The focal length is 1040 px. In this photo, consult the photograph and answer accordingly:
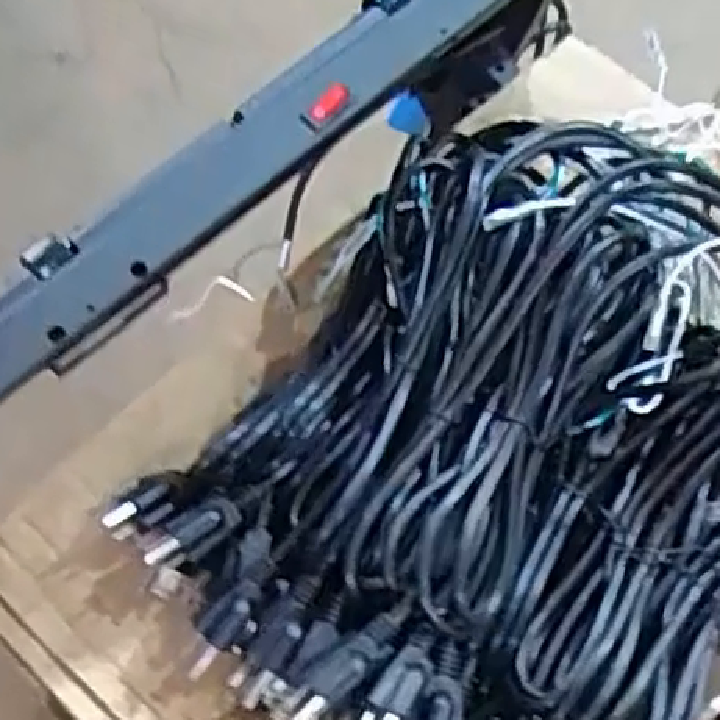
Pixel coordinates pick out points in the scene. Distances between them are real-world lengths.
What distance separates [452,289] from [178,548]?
0.201 meters

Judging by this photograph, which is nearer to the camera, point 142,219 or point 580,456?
point 142,219

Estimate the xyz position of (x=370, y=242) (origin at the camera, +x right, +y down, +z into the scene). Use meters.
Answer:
(0.006, -0.069, 0.629)

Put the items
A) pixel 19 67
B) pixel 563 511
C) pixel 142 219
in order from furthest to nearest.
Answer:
pixel 19 67, pixel 563 511, pixel 142 219

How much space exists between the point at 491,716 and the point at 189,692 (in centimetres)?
16.3

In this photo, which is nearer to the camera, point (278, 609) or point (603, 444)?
point (278, 609)

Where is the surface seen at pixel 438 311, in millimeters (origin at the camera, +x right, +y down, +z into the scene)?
(41, -25, 563)

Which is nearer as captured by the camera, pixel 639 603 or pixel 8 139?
pixel 639 603

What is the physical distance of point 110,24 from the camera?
1.929 m

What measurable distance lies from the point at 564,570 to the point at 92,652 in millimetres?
259

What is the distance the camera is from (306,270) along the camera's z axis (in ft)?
2.190

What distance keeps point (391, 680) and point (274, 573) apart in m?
0.094

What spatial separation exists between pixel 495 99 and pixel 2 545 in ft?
1.473

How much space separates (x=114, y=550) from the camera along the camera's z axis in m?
0.577

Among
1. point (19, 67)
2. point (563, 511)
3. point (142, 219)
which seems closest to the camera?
point (142, 219)

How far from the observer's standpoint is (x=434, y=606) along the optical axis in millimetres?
486

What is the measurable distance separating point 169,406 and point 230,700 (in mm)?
180

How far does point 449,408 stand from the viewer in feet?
1.783

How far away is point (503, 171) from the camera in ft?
1.994

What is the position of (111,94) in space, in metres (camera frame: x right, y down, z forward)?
(-0.461, -0.490, 1.941)

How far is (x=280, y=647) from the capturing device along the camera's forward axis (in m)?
0.495

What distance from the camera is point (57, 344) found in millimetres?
479

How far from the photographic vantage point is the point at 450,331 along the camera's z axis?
22.20 inches
